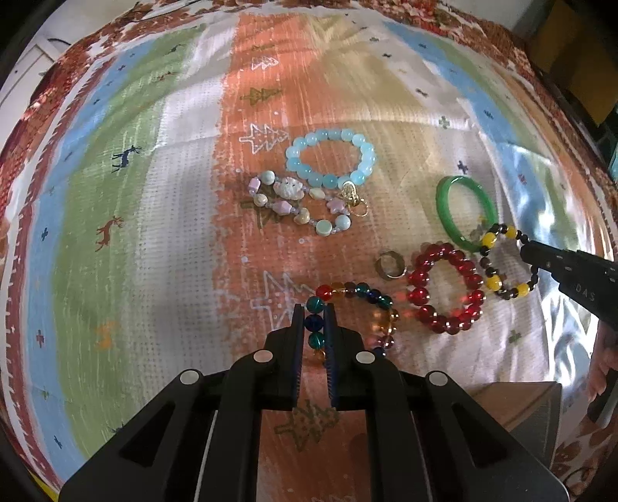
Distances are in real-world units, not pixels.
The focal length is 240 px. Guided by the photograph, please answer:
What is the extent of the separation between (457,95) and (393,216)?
9.98 inches

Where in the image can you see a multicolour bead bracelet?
[381,299]

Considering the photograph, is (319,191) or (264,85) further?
(264,85)

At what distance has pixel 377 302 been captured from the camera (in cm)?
14.9

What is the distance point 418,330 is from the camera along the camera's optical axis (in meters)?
0.148

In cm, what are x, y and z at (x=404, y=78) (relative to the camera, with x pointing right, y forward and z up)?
(12.2, 23.3, 23.5)

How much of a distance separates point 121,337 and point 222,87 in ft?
0.850

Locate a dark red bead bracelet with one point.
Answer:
[443,288]

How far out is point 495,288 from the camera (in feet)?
0.529

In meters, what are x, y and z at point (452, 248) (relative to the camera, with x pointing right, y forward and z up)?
(0.109, 0.164, 0.005)

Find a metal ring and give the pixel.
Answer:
(390,265)

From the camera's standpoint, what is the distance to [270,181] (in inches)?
6.64

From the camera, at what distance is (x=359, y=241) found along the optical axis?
0.534 feet

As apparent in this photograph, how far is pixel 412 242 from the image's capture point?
0.166 metres

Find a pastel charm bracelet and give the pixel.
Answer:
(297, 204)

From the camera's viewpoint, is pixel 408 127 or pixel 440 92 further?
pixel 440 92

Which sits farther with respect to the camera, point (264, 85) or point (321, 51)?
point (321, 51)

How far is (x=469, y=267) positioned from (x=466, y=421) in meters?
0.148

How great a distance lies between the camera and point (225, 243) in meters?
0.152

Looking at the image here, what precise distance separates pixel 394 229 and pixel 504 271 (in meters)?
0.126

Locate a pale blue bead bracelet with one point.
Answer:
[330, 162]

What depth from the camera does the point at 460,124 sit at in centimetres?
21.4
